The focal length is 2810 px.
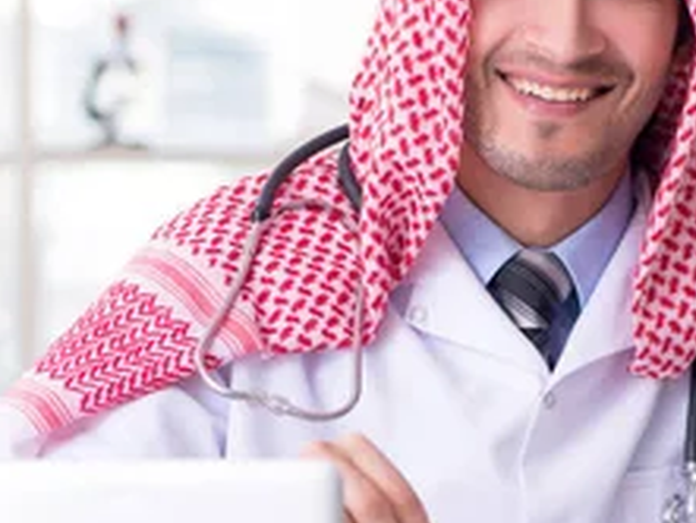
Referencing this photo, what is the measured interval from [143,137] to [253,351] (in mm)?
2134

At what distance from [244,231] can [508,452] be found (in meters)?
0.31

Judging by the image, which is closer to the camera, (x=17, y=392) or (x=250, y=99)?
(x=17, y=392)

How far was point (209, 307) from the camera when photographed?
2.49 meters

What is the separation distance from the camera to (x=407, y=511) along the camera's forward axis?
1.90 metres

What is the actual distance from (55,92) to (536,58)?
2539mm

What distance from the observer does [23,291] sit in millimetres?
4362

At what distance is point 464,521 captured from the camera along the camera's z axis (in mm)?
2488

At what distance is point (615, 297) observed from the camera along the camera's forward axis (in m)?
2.52

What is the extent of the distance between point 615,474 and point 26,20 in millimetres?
2119

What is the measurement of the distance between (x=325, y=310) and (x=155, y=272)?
0.17 meters

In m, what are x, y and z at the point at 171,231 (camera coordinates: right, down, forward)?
(-0.16, -0.03, 2.59)

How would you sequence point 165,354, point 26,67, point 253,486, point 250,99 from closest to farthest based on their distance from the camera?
point 253,486 < point 165,354 < point 26,67 < point 250,99

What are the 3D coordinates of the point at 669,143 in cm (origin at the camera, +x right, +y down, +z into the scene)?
(30, -11, 266)

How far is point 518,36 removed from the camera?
2549mm

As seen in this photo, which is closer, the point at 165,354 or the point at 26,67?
the point at 165,354

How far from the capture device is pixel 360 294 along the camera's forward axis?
248 centimetres

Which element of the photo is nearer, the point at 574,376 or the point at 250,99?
the point at 574,376

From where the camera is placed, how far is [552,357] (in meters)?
2.56

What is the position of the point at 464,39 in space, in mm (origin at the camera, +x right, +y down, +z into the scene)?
(104, -198, 2513)

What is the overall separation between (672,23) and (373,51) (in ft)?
0.90

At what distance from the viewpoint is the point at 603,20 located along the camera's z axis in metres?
2.54

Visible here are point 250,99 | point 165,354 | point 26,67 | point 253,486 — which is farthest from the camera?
point 250,99
